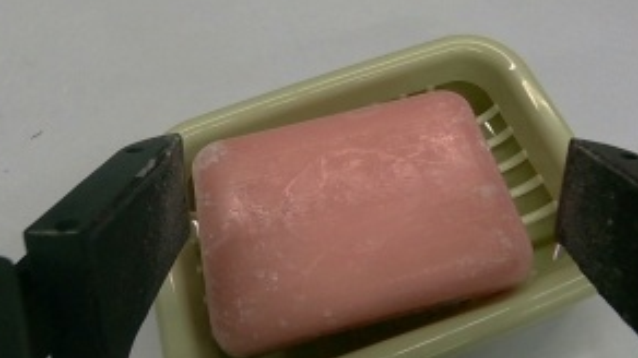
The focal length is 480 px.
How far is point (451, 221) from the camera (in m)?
0.110
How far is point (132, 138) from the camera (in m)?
0.178
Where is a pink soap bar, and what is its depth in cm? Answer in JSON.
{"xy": [361, 230], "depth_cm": 11.0}
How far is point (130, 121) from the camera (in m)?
0.181
